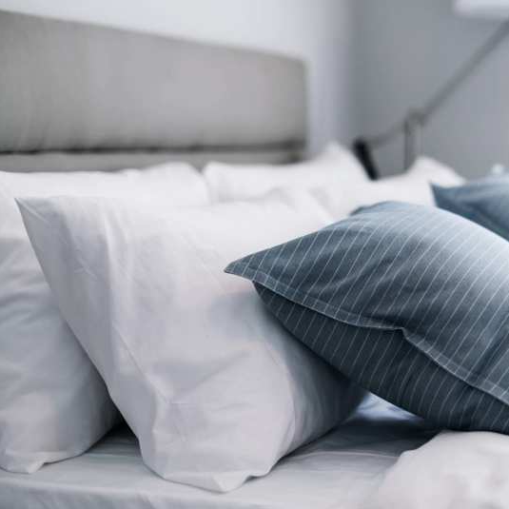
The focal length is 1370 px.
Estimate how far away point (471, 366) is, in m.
1.51
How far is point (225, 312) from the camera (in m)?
1.56
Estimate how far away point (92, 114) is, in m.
1.98
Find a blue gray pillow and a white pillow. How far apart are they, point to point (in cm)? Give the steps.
Blue gray pillow: at (440, 320), depth ≈ 150.8 cm
White pillow: at (189, 329), depth ≈ 153.9 cm
Difference in the image plane ≈ 28.1 cm
Depth difference = 153.9 - 150.8 = 3.1 cm
Distance = √(difference in the image plane² + depth difference²) = √(28.1² + 3.1²) = 28.3 cm
